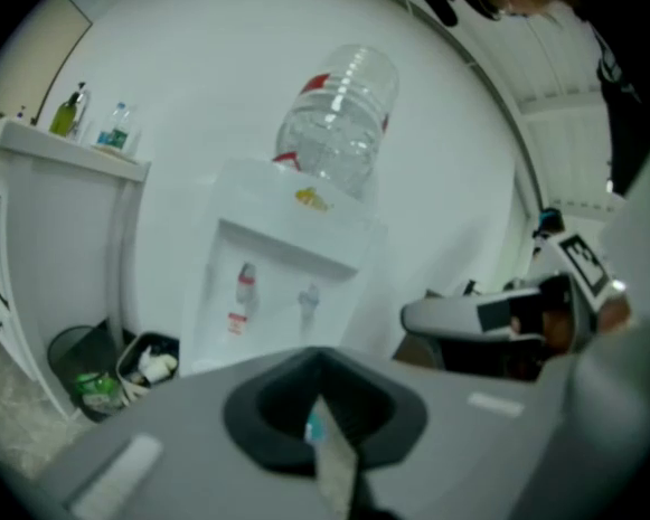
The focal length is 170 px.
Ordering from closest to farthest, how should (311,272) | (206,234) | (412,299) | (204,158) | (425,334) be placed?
(425,334)
(206,234)
(311,272)
(204,158)
(412,299)

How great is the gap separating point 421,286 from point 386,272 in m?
0.268

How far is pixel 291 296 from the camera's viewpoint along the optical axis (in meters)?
0.306

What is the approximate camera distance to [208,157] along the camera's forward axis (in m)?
0.445

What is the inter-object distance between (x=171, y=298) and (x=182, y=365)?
38.6 centimetres

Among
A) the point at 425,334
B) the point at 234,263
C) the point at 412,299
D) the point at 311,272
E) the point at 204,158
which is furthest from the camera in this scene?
the point at 412,299

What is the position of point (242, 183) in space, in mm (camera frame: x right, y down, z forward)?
(-120, -112, 219)

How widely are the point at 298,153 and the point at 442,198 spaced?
0.830 m

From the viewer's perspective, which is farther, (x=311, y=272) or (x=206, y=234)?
(x=311, y=272)

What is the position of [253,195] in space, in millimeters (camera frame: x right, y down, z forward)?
(-104, -96, 226)

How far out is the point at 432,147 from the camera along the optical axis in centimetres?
69.5

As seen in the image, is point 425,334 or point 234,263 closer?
point 425,334

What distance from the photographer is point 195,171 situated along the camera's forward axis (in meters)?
0.441

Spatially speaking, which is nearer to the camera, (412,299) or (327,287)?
(327,287)

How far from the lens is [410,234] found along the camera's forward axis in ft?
2.429

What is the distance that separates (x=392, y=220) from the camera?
0.697 meters

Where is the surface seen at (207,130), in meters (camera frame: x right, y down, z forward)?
(-0.398, -0.452, 0.421)

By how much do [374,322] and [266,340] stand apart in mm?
608

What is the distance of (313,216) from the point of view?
0.255m

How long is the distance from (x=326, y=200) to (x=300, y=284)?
155 mm

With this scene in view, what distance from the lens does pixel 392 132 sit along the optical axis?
2.030ft

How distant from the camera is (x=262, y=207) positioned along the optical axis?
233mm

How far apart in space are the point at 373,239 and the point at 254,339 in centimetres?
29.6
